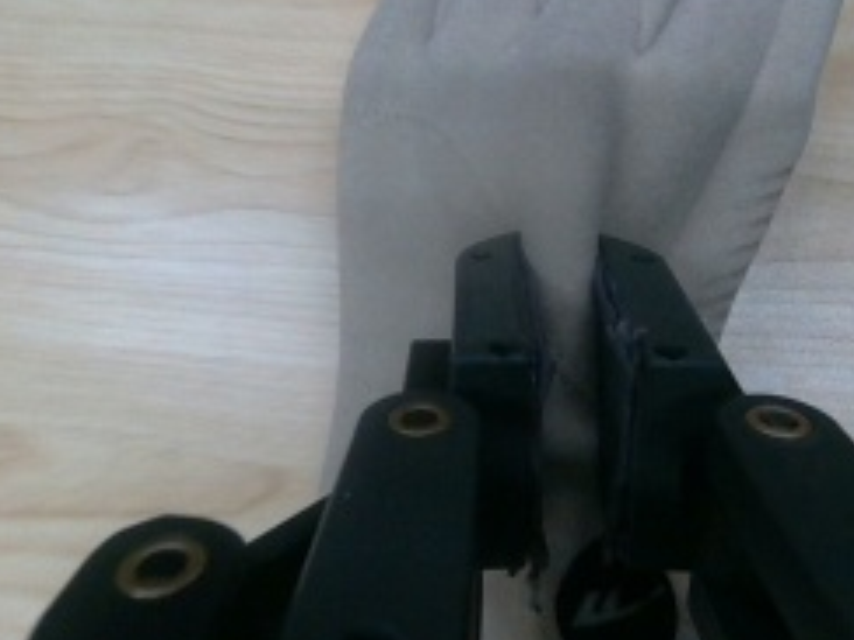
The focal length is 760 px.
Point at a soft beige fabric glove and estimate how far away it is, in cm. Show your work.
Pixel: (589, 61)
Opposite edges: (343, 115), (767, 223)
Size in the image = sqrt((767 - 343)**2 + (223 - 115)**2) = 438 px
True size ~ 8.3 cm
Distance from the camera = focal length * true size / size in the image = 760 * 8.3 / 438 = 14.4 cm
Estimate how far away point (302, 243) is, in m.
0.150
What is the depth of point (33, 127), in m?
0.165
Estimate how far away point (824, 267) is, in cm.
14.5
